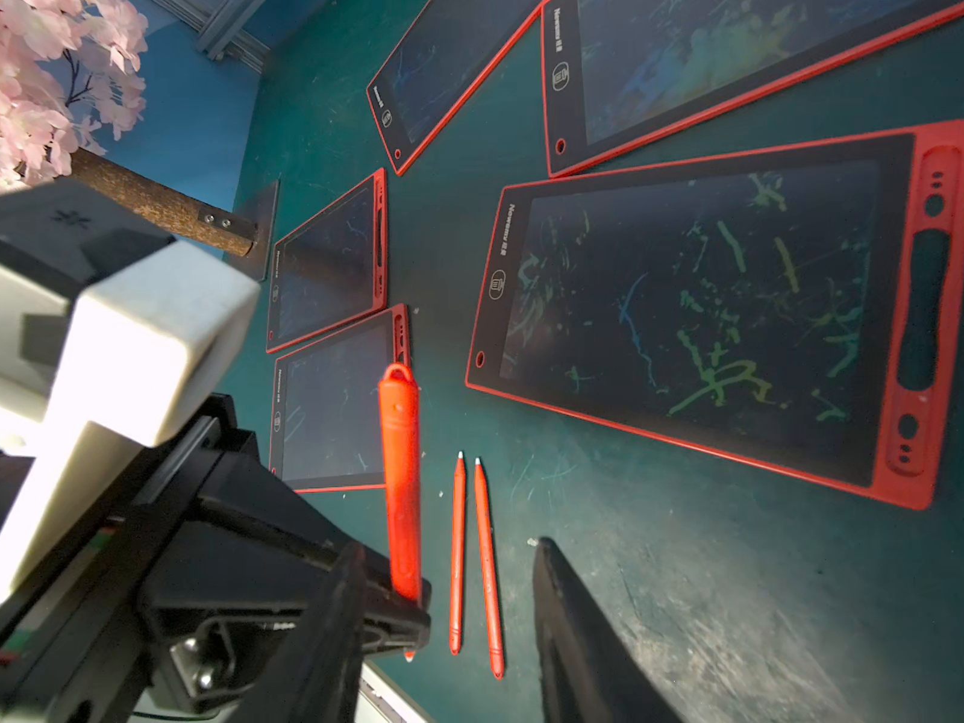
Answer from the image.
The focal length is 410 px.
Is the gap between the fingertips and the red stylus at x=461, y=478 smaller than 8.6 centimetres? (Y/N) N
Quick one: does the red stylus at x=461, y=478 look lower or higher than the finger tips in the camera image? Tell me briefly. In the camera image, the red stylus at x=461, y=478 appears higher than the finger tips.
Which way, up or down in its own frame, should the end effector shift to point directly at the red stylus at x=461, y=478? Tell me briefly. Move down.
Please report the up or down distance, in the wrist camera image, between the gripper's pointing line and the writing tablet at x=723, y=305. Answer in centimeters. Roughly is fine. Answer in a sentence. The up/down move of the end effector in its own frame that lines it up with the writing tablet at x=723, y=305 is 1 centimetre up.
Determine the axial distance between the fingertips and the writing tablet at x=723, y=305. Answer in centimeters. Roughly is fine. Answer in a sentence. The gripper's remaining advance to be level with the writing tablet at x=723, y=305 is 13 centimetres.
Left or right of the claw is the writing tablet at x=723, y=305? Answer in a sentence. To reach the writing tablet at x=723, y=305, the hand has to go right.
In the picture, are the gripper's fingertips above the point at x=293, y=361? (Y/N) N.
